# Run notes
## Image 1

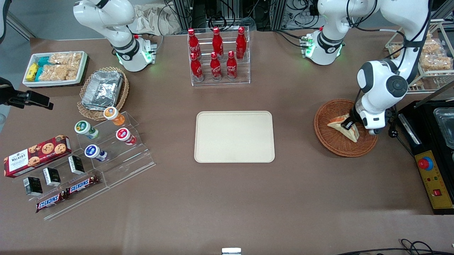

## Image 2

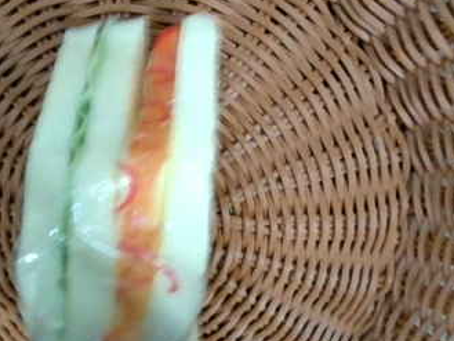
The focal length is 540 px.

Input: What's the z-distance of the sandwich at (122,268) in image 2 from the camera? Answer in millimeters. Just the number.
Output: 132
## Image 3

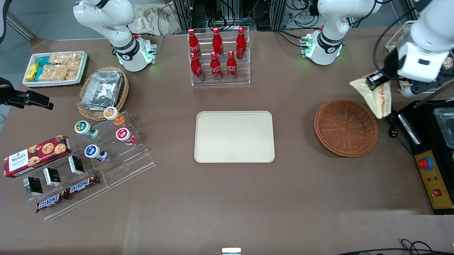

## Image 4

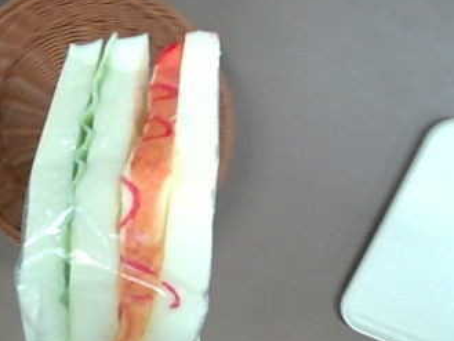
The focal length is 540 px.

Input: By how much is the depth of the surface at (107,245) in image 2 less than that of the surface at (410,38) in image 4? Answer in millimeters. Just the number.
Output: 443
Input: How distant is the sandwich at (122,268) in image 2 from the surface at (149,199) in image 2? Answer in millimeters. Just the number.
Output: 19
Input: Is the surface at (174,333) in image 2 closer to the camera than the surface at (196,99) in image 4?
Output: yes
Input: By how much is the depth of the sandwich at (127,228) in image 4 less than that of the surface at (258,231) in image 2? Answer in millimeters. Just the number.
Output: 81
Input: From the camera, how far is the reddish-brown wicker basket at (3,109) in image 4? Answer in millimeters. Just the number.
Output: 569
